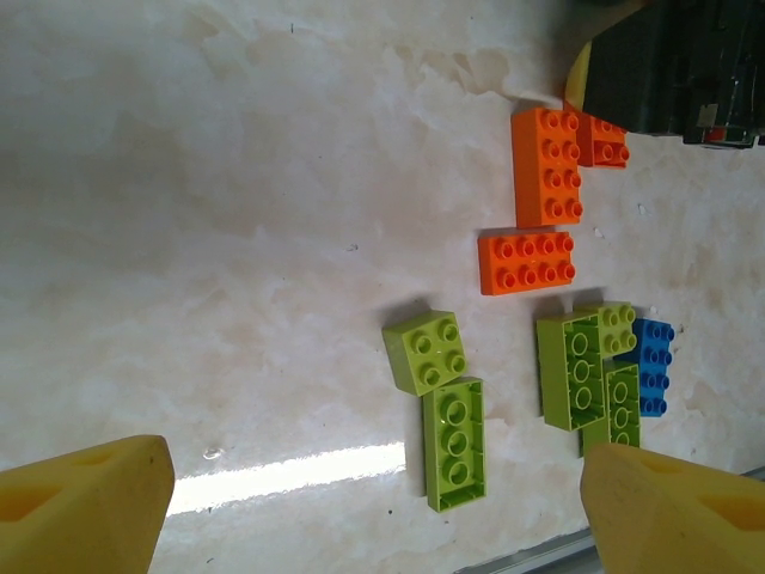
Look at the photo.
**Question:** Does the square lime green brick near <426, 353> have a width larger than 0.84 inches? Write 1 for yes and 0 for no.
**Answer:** 1

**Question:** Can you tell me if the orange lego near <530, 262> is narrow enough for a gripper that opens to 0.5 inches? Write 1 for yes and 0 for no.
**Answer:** 0

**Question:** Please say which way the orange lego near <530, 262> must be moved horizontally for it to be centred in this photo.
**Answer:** left

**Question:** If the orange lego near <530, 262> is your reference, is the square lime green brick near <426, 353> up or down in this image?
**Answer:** down

